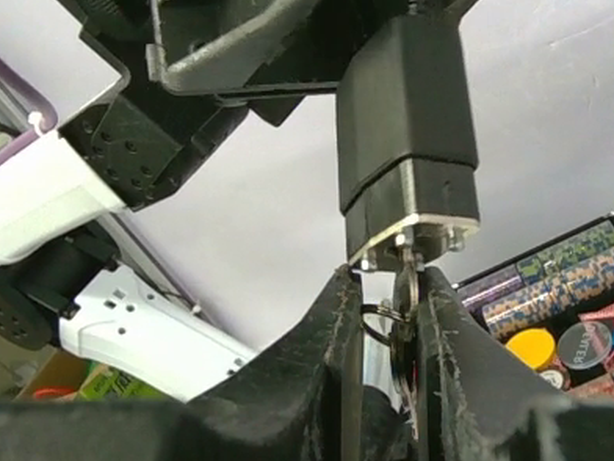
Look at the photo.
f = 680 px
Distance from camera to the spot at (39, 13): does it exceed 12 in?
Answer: yes
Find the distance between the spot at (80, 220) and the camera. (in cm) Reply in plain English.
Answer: The spot at (80, 220) appears at a camera distance of 41.7 cm.
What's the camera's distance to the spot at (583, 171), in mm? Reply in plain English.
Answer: From the viewpoint of this photo, the spot at (583, 171) is 696 mm away.
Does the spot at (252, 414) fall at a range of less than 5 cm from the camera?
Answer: no
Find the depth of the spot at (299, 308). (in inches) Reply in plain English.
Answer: The range from the camera to the spot at (299, 308) is 34.0 in.
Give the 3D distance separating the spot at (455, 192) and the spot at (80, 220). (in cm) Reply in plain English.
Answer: The vector from the spot at (455, 192) to the spot at (80, 220) has a length of 33.7 cm.
